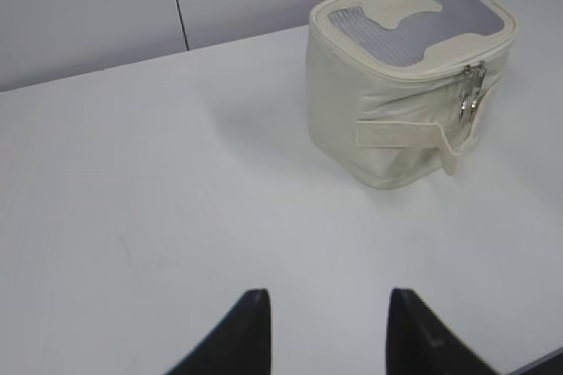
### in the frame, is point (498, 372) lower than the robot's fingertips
yes

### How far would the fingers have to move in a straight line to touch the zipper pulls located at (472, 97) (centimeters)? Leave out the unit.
37.7

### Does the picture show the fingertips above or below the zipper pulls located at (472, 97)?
below

